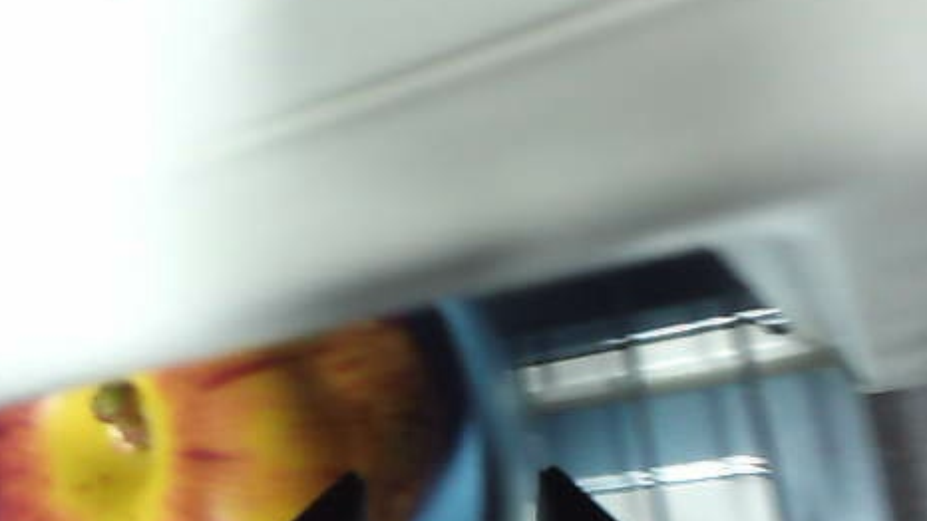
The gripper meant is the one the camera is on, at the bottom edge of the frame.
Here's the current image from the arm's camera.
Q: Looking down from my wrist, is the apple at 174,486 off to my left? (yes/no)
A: Yes
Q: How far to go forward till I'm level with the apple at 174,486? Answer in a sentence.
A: Looking down the gripper's axis, the fingertips are behind the apple at 174,486 by 0.006 metres.
